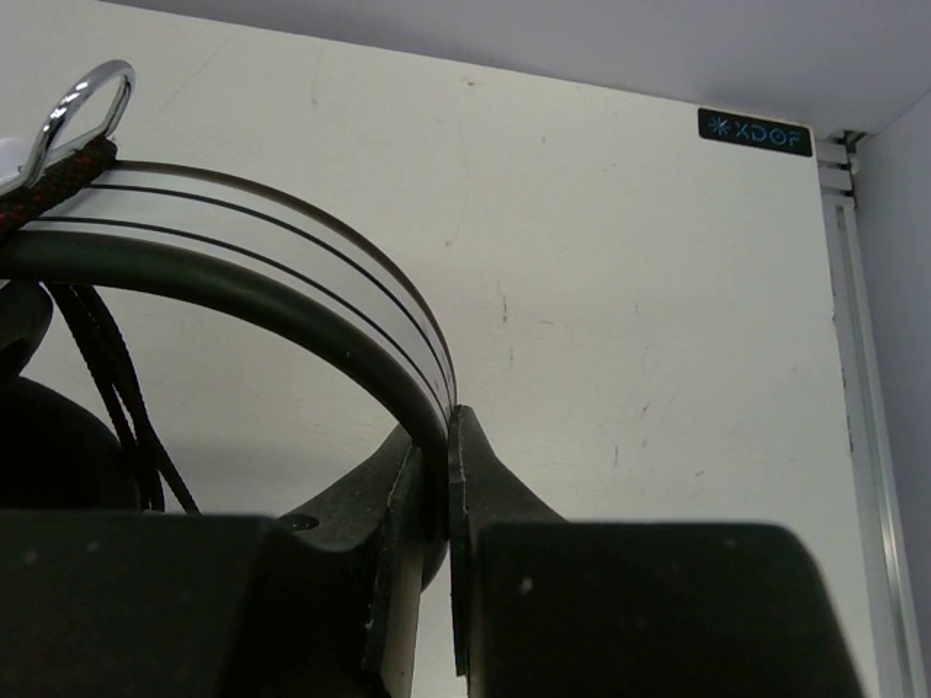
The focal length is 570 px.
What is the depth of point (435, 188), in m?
0.456
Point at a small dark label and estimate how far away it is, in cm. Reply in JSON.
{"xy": [725, 127], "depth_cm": 51.2}
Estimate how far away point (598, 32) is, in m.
0.460
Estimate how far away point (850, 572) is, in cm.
40.7
